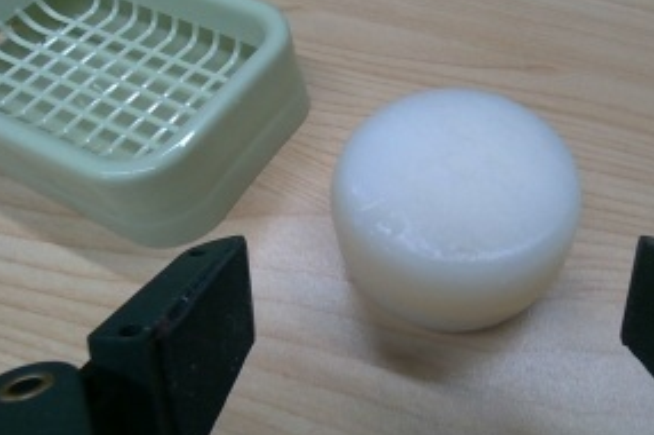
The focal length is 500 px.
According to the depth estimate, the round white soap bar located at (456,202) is 0.12 meters from the camera.
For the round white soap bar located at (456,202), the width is 0.06 meters.
